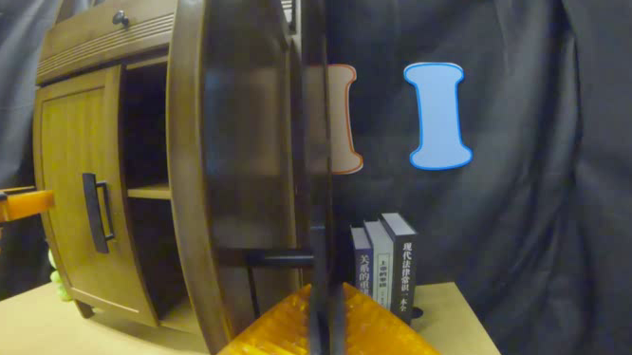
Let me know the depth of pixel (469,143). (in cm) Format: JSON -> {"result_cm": 70.6}
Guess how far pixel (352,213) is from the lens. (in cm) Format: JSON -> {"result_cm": 78.6}
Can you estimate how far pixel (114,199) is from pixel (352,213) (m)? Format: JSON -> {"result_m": 0.565}
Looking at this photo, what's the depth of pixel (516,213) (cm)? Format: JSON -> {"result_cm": 70.3}
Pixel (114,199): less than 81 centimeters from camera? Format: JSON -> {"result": true}
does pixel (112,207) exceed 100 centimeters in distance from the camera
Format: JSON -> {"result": false}
